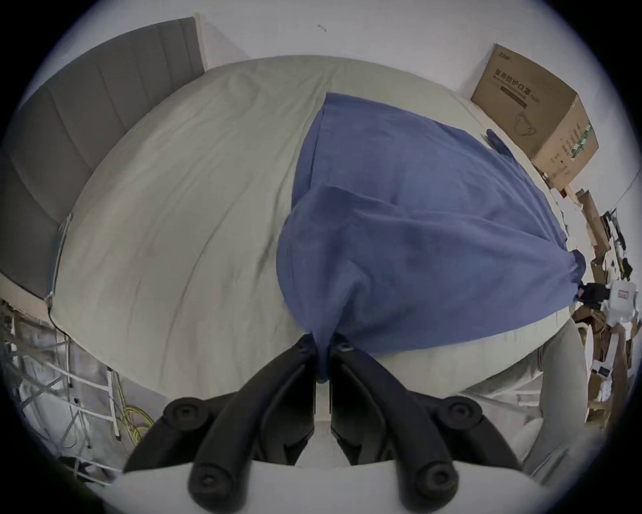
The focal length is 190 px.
Operator: If I'm looking through this camera, how far away is the point at (314, 261) in m?
Robot: 0.13 meters
Operator: Camera-to-point at (401, 375) range in m?
Robot: 0.11 meters
Operator: Work out whether the point at (405, 300) or the point at (281, 165) is the more distant one.
Robot: the point at (281, 165)
Operator: Distance from camera to the point at (365, 204): does it exceed 0.07 meters?
Robot: yes
Operator: Please verify whether the lens is less than 0.4 meters from the point at (218, 172).
Robot: yes
Operator: What's the camera depth reading for the point at (427, 110) in m?
Robot: 0.31 meters
